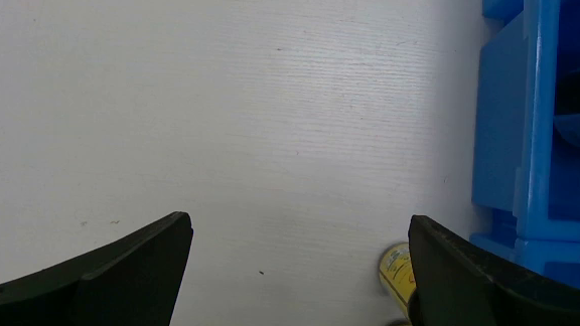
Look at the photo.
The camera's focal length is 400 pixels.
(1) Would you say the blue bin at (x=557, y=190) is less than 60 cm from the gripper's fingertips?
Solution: yes
